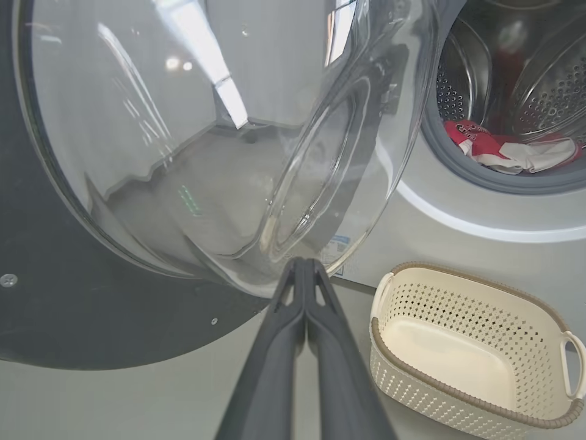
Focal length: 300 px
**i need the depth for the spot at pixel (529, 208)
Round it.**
41cm.

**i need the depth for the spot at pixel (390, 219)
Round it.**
48cm.

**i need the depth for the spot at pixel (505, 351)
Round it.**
46cm.

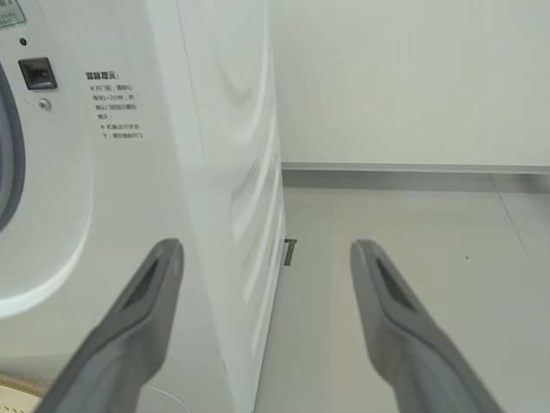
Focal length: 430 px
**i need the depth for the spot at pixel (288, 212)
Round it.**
95cm.

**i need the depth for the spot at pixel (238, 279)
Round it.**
45cm.

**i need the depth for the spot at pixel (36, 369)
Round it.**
45cm.

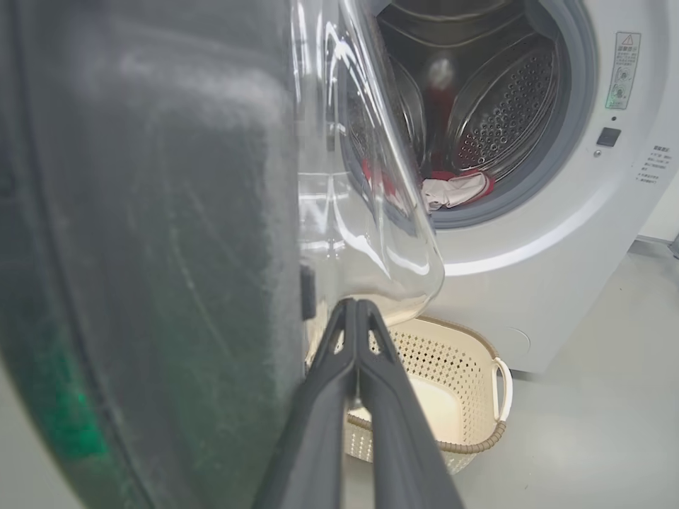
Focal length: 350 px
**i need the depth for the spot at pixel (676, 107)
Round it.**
34cm.

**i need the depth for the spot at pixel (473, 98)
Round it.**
68cm.

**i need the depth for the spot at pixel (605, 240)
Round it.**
43cm.

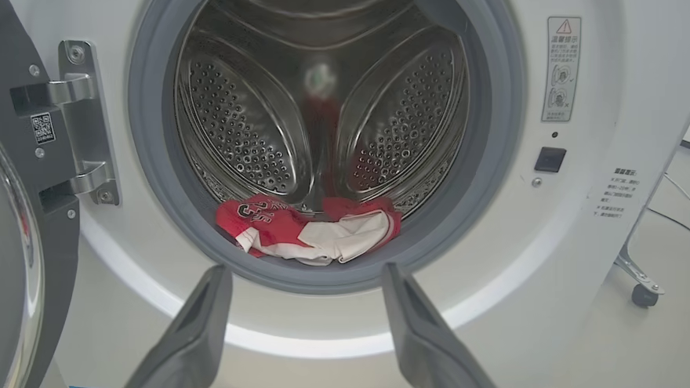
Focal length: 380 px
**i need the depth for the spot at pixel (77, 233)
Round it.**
24cm.

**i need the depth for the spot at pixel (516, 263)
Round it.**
36cm.

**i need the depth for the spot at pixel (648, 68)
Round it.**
28cm.

